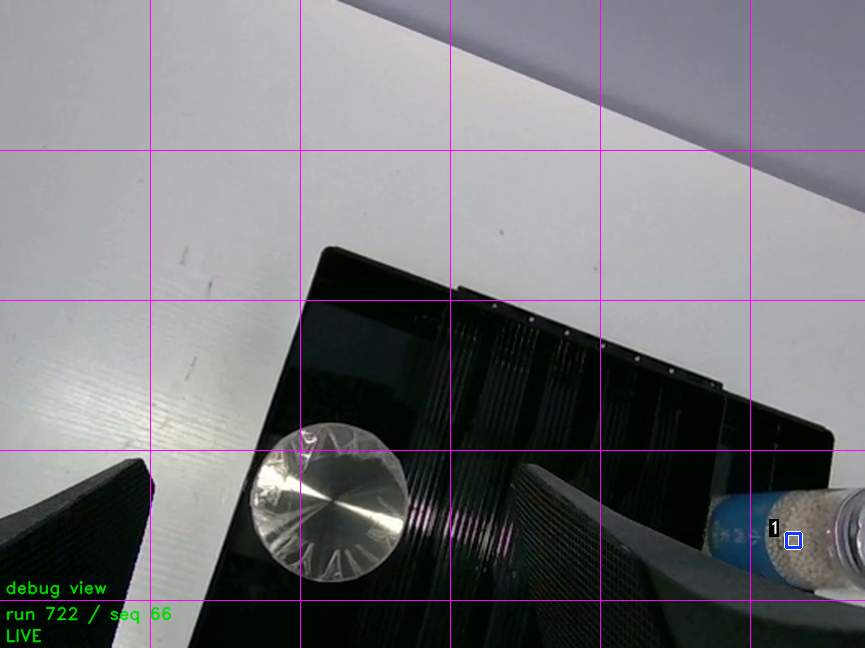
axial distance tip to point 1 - 92 millimetres.
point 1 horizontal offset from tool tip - 256 millimetres right.
